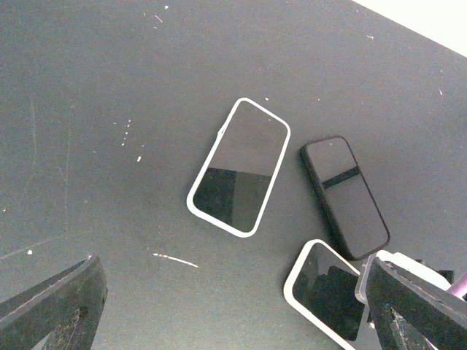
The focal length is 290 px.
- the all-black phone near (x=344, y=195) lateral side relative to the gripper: Right.
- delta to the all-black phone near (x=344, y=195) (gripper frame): 13 centimeters right; 10 centimeters down; 24 centimeters forward.
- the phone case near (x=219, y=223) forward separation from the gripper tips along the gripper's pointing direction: 16 centimeters.
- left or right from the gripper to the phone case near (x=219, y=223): Left.
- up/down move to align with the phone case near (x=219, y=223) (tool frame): 9 centimeters down.
